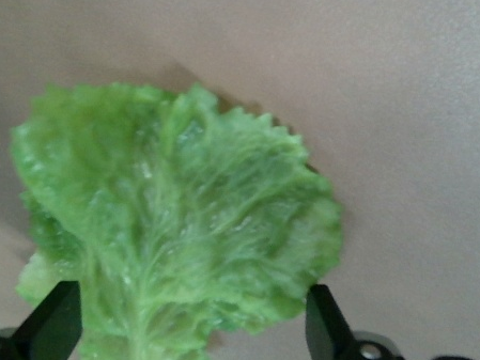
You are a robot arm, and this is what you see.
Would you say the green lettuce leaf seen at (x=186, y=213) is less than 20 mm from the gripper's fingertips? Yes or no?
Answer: No.
